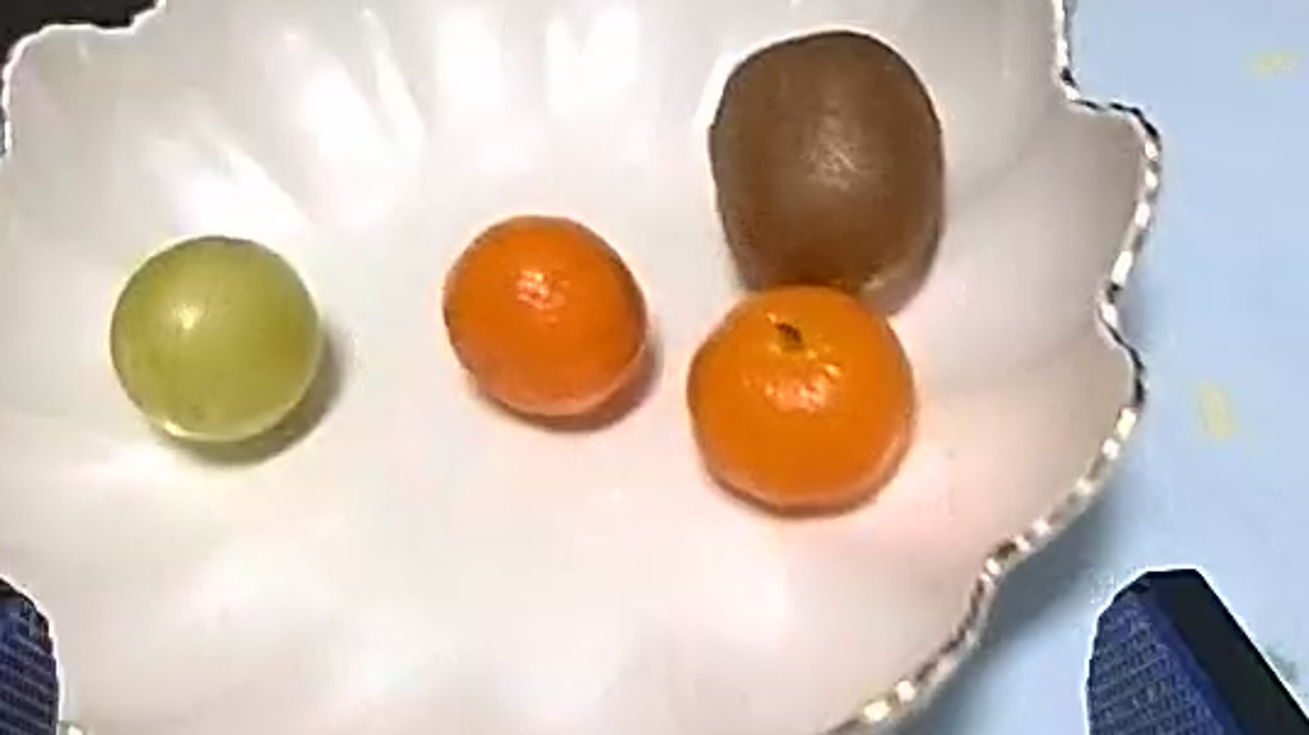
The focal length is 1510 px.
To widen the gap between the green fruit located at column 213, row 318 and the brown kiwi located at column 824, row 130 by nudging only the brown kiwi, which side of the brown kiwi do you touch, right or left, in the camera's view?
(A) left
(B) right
(A) left
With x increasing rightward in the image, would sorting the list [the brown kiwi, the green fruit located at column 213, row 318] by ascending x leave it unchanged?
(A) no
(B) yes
(A) no
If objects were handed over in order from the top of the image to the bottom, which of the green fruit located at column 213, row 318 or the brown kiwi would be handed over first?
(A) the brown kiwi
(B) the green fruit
(A) the brown kiwi
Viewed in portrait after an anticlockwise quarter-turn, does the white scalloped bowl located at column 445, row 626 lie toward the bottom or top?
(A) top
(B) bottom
(B) bottom
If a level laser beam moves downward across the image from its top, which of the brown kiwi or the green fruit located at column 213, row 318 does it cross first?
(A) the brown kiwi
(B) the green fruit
(A) the brown kiwi
